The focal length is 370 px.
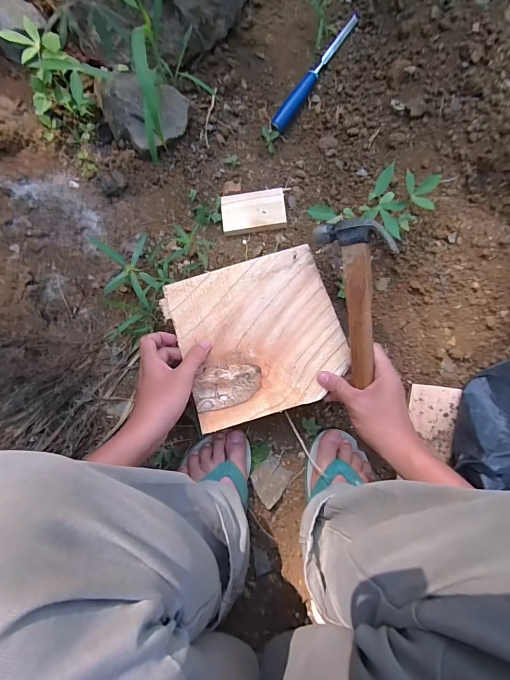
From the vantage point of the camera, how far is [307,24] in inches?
24.18

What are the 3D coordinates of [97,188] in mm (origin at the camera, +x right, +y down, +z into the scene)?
(-258, -250, 605)

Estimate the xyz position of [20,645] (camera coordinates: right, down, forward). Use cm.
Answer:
(-6.8, 8.9, 10.7)

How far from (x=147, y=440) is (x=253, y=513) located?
224 millimetres

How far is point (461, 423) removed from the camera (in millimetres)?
499

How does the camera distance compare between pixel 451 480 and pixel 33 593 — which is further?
pixel 451 480

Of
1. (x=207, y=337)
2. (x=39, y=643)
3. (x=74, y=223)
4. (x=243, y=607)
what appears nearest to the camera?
(x=39, y=643)

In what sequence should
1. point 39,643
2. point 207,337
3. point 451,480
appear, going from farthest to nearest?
point 207,337
point 451,480
point 39,643

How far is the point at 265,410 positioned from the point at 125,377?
22.4cm

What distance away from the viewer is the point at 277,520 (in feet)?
1.784

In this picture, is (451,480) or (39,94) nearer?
(451,480)

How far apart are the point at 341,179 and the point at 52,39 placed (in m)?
0.463

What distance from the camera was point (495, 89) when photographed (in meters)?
0.501

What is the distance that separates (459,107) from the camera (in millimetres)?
512

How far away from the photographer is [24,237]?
542 mm

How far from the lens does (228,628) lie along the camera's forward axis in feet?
1.688

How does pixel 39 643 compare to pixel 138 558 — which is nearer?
pixel 39 643

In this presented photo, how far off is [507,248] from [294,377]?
347 mm

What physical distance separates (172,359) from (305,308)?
191 mm

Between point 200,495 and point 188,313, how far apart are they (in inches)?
8.77

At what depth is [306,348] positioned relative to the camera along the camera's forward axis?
1.562ft

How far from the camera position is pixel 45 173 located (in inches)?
23.31

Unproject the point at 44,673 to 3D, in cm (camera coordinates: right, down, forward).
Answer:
(-6.2, 9.9, 10.8)
